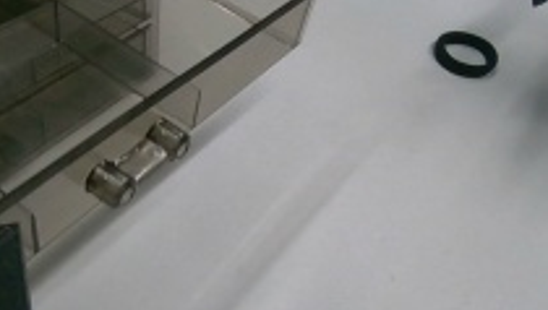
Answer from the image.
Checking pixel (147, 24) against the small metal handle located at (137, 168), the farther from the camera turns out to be pixel (147, 24).
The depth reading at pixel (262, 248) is 255 millimetres.
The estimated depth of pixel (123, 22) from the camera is 269 millimetres.
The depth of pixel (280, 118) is 323 millimetres.
